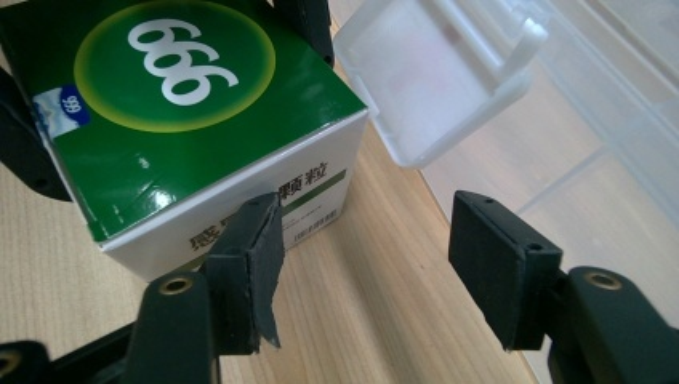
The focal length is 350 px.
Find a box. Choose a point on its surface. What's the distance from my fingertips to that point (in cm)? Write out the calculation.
Where the fingertips would meet: at (366, 212), depth: about 11.2 cm
Box: at (199, 116), depth: about 9.0 cm
Forward = object depth - fingertip depth = 9.0 - 11.2 = -2.2 cm
Right of the fingertips: about -4.5 cm
Down from the fingertips: about -2.6 cm
Total distance = sqrt(forward^2 + right^2 + down^2) = sqrt((-2.2)^2 + (-4.5)^2 + (-2.6)^2) = 5.6 cm
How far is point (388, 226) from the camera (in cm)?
16.6
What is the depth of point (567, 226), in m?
0.179
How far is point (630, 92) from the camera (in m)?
0.235
